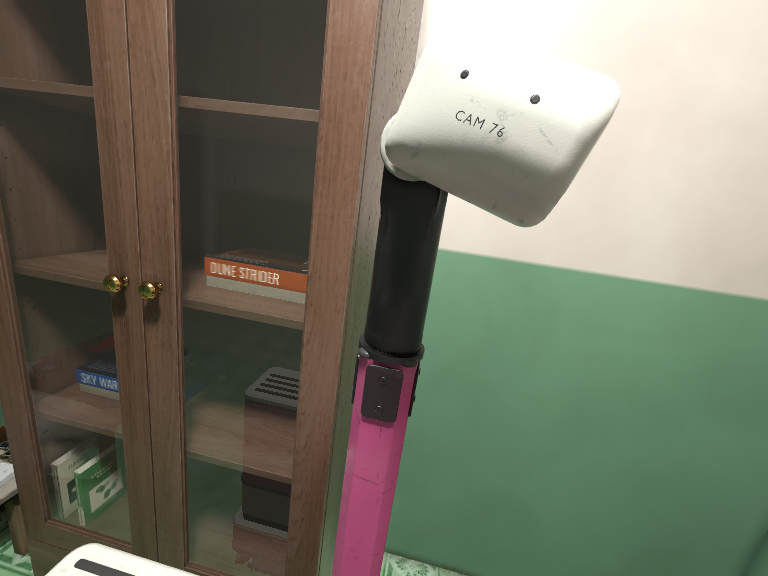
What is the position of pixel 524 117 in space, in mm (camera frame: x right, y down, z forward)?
(56, -68, 132)

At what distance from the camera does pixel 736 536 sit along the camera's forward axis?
0.99 meters

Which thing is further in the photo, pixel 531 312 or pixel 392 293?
pixel 531 312

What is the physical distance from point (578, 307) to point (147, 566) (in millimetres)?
1046

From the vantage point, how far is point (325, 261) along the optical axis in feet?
1.81

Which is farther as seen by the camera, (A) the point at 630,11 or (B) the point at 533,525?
(B) the point at 533,525

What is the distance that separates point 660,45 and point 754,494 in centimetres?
124.0

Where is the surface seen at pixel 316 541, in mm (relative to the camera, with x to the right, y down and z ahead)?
(-143, 538, 703)

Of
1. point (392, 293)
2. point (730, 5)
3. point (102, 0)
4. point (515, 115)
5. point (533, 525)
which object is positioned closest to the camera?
point (515, 115)

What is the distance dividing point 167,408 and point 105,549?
237 mm

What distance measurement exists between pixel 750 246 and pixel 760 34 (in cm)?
46.4

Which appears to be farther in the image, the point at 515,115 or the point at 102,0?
the point at 102,0

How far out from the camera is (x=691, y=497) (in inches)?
38.82

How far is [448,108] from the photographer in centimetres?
14.5

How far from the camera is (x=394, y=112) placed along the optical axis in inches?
26.98

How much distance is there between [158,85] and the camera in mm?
531

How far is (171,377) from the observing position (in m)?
0.67

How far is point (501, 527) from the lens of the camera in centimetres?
112.6

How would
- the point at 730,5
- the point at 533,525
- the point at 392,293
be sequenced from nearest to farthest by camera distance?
the point at 392,293 < the point at 730,5 < the point at 533,525

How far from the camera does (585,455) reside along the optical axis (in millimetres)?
1013

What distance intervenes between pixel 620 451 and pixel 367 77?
1.19m

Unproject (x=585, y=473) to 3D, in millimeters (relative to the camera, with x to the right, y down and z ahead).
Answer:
(624, 575, 1027)

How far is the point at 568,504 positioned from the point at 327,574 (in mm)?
766
